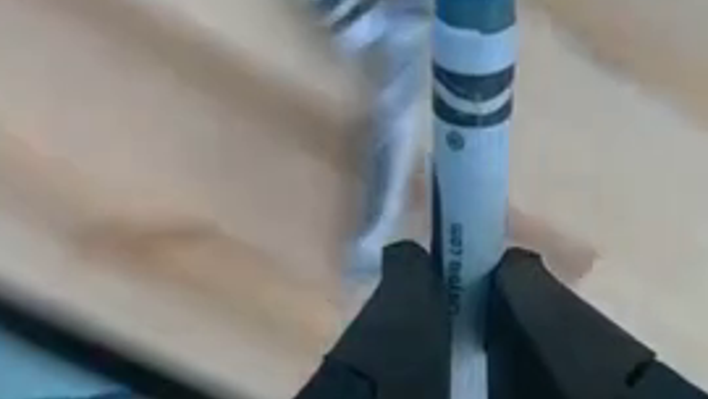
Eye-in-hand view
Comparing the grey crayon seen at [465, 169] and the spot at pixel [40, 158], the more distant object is the spot at pixel [40, 158].
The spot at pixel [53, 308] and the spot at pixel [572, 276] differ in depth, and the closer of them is the spot at pixel [572, 276].
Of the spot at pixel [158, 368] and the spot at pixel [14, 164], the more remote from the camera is the spot at pixel [158, 368].
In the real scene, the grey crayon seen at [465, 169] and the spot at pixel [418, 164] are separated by 66 mm, point to point.
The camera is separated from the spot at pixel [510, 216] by 167 mm.
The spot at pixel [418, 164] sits 161 mm from the camera.
